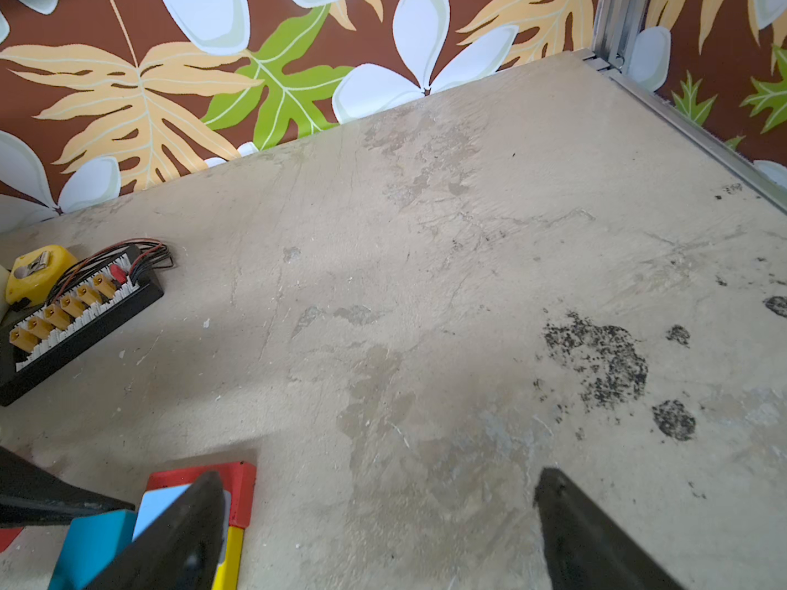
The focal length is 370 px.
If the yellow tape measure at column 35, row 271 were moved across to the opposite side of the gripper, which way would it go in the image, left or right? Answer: Right.
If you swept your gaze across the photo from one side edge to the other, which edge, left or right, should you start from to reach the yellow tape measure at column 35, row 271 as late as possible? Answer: Right.
